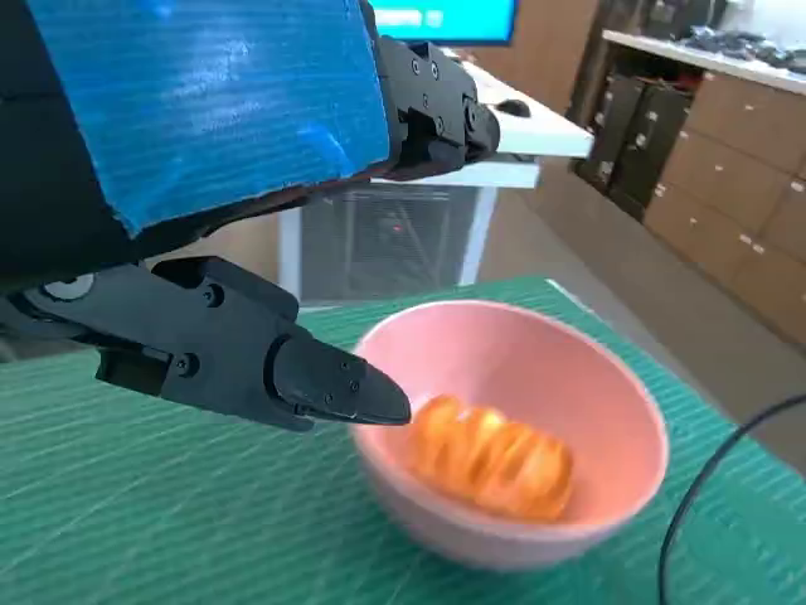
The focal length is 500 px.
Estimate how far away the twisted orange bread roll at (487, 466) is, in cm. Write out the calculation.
Actual size ~ 6.4 cm
Edges: (471, 504), (508, 418)
Size in pixels = sqrt((508 - 471)**2 + (504 - 418)**2) = 94 px
Depth = focal length * actual size / size in pixels = 500 * 6.4 / 94 = 34.0 cm
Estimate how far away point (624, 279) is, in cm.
210.7
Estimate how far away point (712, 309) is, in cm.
197.1
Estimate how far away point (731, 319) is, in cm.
192.4
